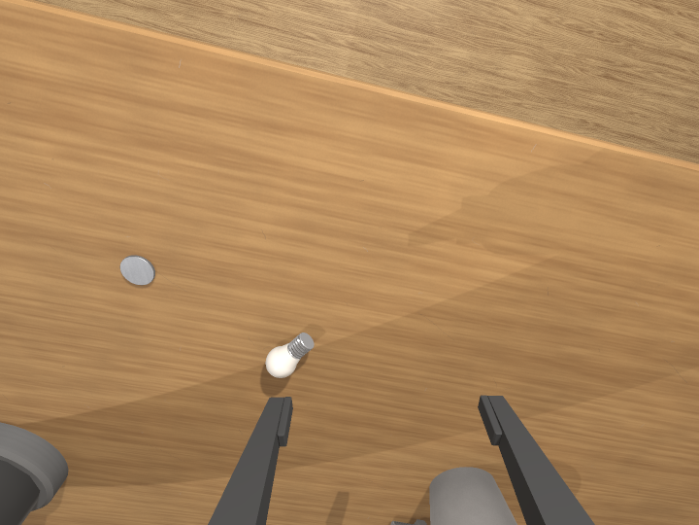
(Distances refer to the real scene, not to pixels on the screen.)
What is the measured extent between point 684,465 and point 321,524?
30.8 cm

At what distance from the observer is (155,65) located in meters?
0.16

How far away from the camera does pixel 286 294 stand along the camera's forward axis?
21.8 centimetres

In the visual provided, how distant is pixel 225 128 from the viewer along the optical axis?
0.571 ft

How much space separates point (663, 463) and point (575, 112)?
0.93 metres

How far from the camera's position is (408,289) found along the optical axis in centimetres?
21.6

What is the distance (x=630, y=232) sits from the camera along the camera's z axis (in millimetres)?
198

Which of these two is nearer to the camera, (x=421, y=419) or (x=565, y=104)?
(x=421, y=419)

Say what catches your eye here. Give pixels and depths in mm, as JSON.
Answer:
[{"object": "coin", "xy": [137, 269], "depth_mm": 209}, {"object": "bulb", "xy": [288, 356], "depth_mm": 221}]

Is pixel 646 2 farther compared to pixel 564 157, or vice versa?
pixel 646 2

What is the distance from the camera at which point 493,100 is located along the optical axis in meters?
0.95

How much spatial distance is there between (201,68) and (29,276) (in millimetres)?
162

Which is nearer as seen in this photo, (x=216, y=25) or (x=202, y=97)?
(x=202, y=97)

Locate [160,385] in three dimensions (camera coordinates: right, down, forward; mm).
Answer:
(-131, 85, 255)

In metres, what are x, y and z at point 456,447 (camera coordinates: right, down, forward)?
(0.083, 0.144, 0.285)

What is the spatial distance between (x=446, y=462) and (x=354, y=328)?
15.4cm

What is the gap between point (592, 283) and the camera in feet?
0.70

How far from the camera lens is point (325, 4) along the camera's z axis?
85.5 cm
